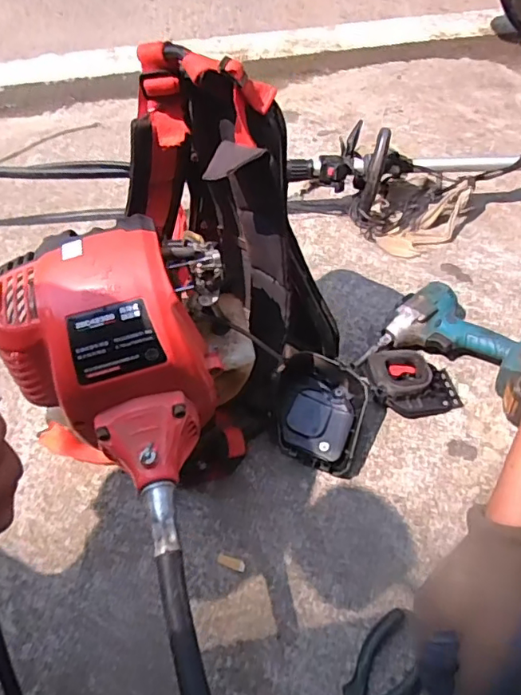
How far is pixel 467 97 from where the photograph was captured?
1213 millimetres

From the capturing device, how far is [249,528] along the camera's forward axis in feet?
2.093

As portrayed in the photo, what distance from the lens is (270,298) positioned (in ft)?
2.037

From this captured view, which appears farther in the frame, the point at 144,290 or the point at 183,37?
the point at 183,37

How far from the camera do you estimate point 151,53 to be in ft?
1.545

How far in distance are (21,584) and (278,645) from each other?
0.921 feet

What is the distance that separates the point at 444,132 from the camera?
1.119 metres

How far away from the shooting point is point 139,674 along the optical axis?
1.874 ft

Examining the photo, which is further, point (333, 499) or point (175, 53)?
point (333, 499)

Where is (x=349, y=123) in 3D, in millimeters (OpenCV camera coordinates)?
(208, -522, 1168)

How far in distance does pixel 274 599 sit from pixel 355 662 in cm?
9.5

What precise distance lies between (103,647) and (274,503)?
0.706 feet

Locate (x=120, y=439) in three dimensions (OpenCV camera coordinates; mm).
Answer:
(-125, 77, 508)

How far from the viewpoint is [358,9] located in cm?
150.3

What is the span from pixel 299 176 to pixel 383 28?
90.2 centimetres

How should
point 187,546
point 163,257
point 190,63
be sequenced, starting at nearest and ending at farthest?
point 190,63 → point 163,257 → point 187,546

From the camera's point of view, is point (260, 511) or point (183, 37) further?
point (183, 37)

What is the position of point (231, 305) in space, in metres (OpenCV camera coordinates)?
(-0.032, -0.055, 0.629)

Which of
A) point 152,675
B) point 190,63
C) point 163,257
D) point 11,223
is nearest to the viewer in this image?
point 190,63

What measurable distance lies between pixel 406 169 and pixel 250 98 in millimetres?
536

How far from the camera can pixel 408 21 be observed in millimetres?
1479

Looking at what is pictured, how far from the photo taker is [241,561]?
62.0 cm

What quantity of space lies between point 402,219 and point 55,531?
700 millimetres
